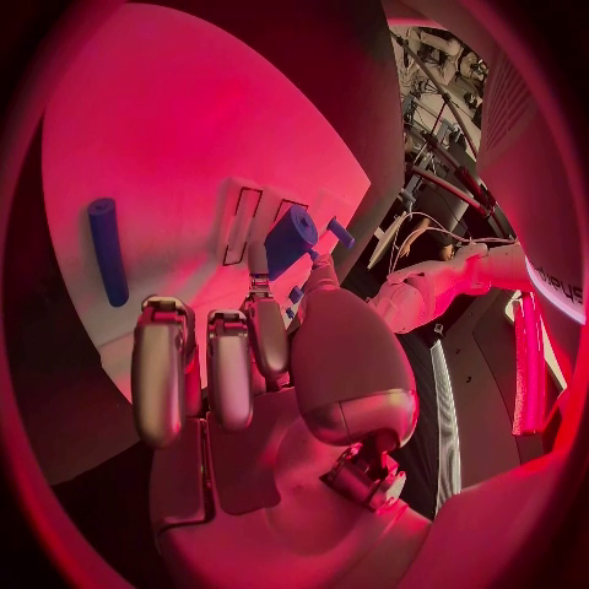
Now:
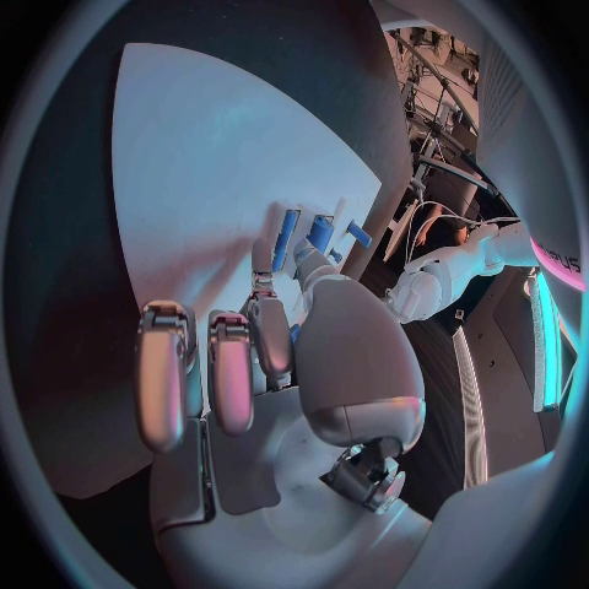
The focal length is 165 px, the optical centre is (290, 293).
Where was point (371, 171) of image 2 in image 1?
[360, 166]
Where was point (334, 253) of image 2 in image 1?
[311, 251]
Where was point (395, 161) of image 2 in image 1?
[387, 164]
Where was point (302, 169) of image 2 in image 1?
[272, 143]
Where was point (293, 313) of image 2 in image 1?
hidden
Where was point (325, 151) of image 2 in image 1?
[304, 127]
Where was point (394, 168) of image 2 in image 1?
[385, 171]
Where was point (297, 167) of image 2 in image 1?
[265, 138]
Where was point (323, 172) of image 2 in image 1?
[300, 152]
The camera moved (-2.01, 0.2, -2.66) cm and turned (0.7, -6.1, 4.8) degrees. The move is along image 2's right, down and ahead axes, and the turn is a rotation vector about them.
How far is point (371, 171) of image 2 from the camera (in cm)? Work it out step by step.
In image 1: (360, 166)
Lens distortion: too large to triangulate
Estimated depth ≈ 22.4 cm
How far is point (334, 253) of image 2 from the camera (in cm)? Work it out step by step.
In image 1: (311, 251)
Lens distortion: too large to triangulate
Estimated depth ≈ 25.4 cm
